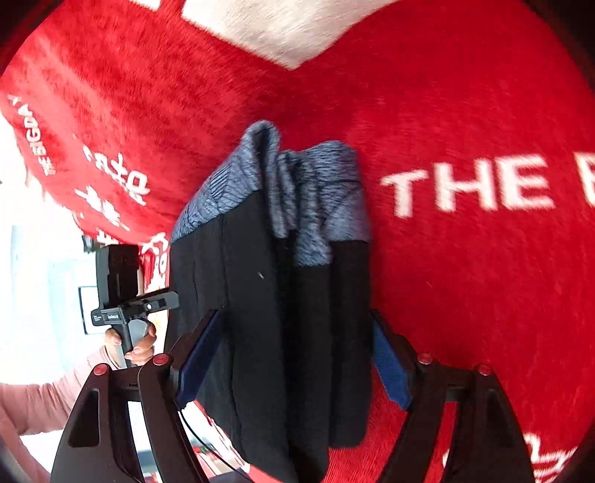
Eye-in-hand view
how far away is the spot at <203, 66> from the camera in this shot 3.8 inches
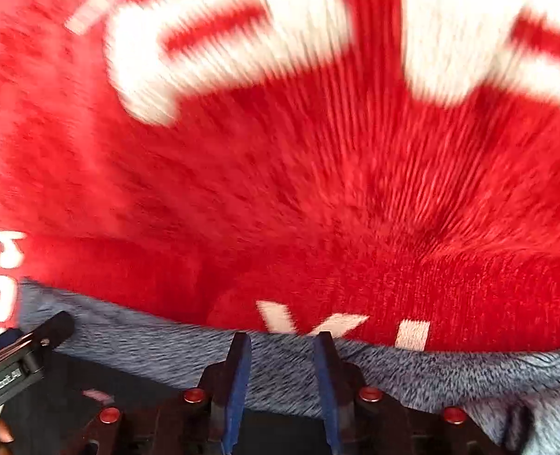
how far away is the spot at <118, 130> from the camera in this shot 3.8 inches
